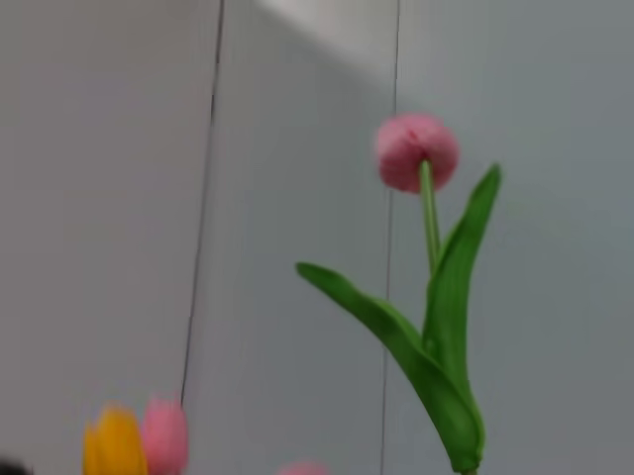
Which would the camera see as farther away: the spot at (373, 451) or the spot at (323, 147)?
The spot at (323, 147)
farther from camera: the spot at (129, 424) or the spot at (371, 94)?
The spot at (371, 94)
What's the spatial distance between the spot at (17, 273) and the spot at (371, 94)? Round it. Say it as you would aloud.
Forty-nine centimetres
Work out how far the spot at (17, 273) is from the camera's viewpoint. Round it. Say it as you would aloud.
Seventy-seven centimetres
For this image, determine the depth of the spot at (60, 45). Round it. Say it as you would aloud.
Eighty-one centimetres
the depth at the spot at (69, 420)? Round it. Say it as you would aloud.
Eighty centimetres
